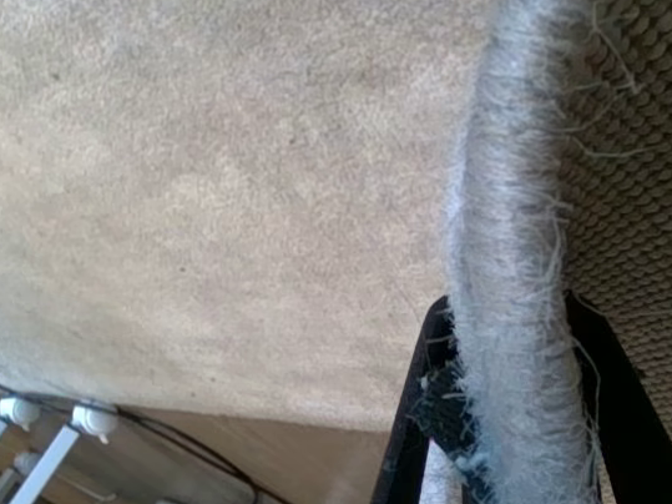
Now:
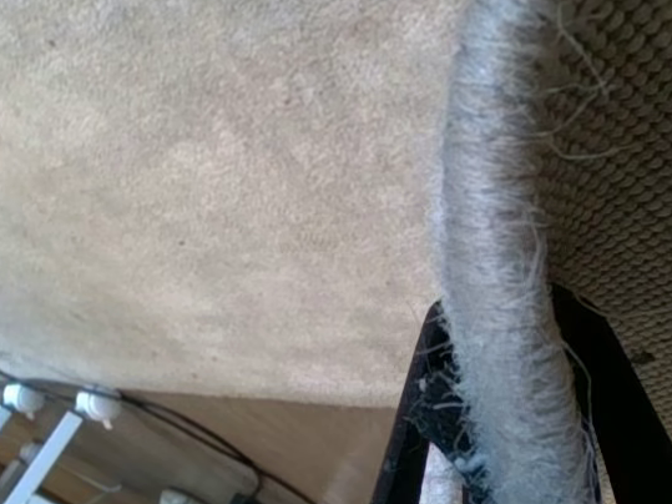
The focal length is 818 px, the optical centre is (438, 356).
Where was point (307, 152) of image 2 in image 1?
[311, 189]
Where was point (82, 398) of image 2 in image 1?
[79, 412]
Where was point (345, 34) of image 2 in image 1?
[352, 80]
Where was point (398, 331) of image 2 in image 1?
[399, 360]
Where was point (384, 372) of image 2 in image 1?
[384, 398]
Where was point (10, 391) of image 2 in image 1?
[6, 403]
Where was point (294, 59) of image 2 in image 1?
[301, 101]
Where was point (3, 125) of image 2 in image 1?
[4, 151]
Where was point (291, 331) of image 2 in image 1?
[290, 356]
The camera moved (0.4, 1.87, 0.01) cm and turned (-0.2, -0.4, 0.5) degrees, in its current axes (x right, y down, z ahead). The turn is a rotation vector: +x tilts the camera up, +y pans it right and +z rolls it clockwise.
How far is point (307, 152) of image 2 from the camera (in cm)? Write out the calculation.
Match in image 1: (311, 189)
Lens distortion: small
Without the rotation = (311, 189) rotated by (0.2, 0.4, -0.5) degrees = (315, 187)
Shift in y = 187 - 152 = 35 px
Pixels from centre = 187 - 356 = -169 px
Depth = (focal length × move down - pixels from centre × move ahead) / shift = (818 × 1.87 - (-169) × 0.01) / 35 = (1529.66 - (-1.69)) / 35 = 1531.35 / 35 = 43.8 cm
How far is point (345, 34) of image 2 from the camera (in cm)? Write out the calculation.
Match in image 1: (352, 80)
Lens distortion: small
Without the rotation = (352, 80) rotated by (0.2, 0.4, -0.5) degrees = (355, 78)
Shift in y = 78 - 34 = 44 px
Pixels from centre = 78 - 356 = -278 px
Depth = (focal length × move down - pixels from centre × move ahead) / shift = (818 × 1.87 - (-278) × 0.01) / 44 = (1529.66 - (-2.78)) / 44 = 1532.44 / 44 = 34.8 cm
